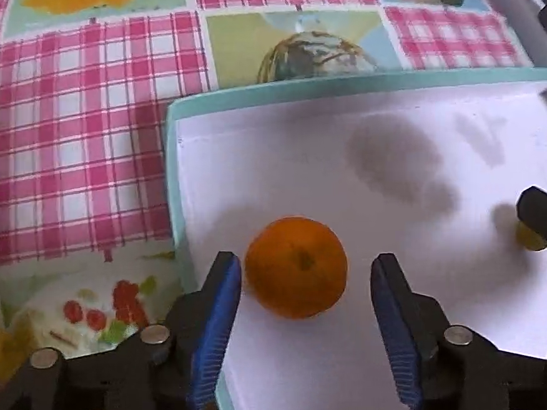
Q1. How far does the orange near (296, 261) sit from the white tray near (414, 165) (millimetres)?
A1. About 97mm.

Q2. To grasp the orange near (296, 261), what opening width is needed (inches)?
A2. About 1.5in.

